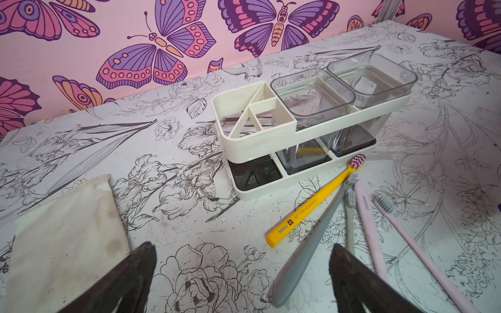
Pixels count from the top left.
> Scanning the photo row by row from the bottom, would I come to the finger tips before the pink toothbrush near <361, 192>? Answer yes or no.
Yes.
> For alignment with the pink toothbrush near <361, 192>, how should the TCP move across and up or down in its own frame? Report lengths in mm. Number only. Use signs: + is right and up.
+160, -63
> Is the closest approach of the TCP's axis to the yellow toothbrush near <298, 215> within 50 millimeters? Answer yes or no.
No.
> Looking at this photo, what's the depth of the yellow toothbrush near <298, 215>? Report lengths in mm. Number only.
218
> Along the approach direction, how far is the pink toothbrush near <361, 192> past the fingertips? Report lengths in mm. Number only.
125
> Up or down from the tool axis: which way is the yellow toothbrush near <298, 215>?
down
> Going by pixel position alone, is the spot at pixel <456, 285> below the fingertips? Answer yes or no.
Yes.
